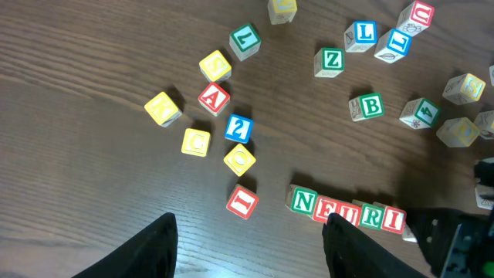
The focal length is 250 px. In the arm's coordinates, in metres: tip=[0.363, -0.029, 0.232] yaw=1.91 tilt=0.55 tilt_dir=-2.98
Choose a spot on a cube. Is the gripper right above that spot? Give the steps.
Cube: pixel (395, 42)
Spot straight below the gripper: (227, 179)
Gap right in the picture ≈ 0.218 m
Gap up in the picture ≈ 0.186 m
Picture right, in the arm's axes = (cos(yaw), sin(yaw)) = (cos(1.91), sin(1.91)) = (-0.333, 0.943)
Picture up, in the arm's axes = (-sin(yaw), cos(yaw)) = (-0.943, -0.333)
Move = gap right × picture right + gap up × picture up = 0.218 × (-0.333, 0.943) + 0.186 × (-0.943, -0.333) = (-0.248, 0.144) m
New position = tip + move = (0.363, -0.029) + (-0.248, 0.144) = (0.115, 0.115) m
Distance to move = √((-0.248)² + 0.144²) = 0.287 m
Lined up (within 0.02 m)? 0.287 ≥ 0.02, so no
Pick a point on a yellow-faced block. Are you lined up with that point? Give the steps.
Yellow-faced block: pixel (239, 159)
Spot straight below the gripper: (227, 179)
Gap right in the picture ≈ 0.012 m
Gap up in the picture ≈ 0.026 m
Picture right, in the arm's axes = (cos(yaw), sin(yaw)) = (cos(1.91), sin(1.91)) = (-0.333, 0.943)
Picture up, in the arm's axes = (-sin(yaw), cos(yaw)) = (-0.943, -0.333)
Move = gap right × picture right + gap up × picture up = 0.012 × (-0.333, 0.943) + 0.026 × (-0.943, -0.333) = (-0.029, 0.003) m
New position = tip + move = (0.363, -0.029) + (-0.029, 0.003) = (0.334, -0.026) m
Distance to move = √((-0.029)² + 0.003²) = 0.029 m
Lined up (within 0.02 m)? 0.029 ≥ 0.02, so no
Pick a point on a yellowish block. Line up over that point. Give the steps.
Yellowish block: pixel (214, 66)
Spot straight below the gripper: (227, 179)
Gap right in the picture ≈ -0.019 m
Gap up in the picture ≈ 0.140 m
Picture right, in the arm's axes = (cos(yaw), sin(yaw)) = (cos(1.91), sin(1.91)) = (-0.333, 0.943)
Picture up, in the arm's axes = (-sin(yaw), cos(yaw)) = (-0.943, -0.333)
Move = gap right × picture right + gap up × picture up = -0.019 × (-0.333, 0.943) + 0.140 × (-0.943, -0.333) = (-0.126, -0.065) m
New position = tip + move = (0.363, -0.029) + (-0.126, -0.065) = (0.237, -0.094) m
Distance to move = √((-0.126)² + (-0.065)²) = 0.142 m
Already lined up (within 0.02 m)? 0.142 ≥ 0.02, so no
